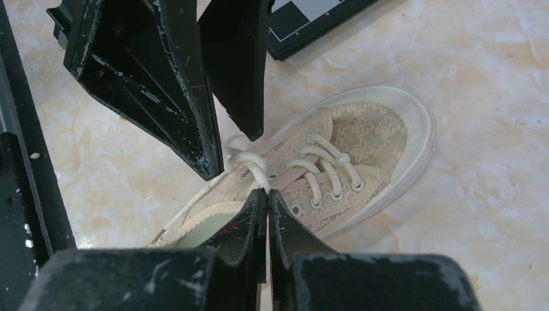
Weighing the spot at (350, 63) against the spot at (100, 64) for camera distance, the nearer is the spot at (100, 64).
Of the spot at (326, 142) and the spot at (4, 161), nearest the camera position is the spot at (326, 142).
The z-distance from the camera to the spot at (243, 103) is 7 inches.
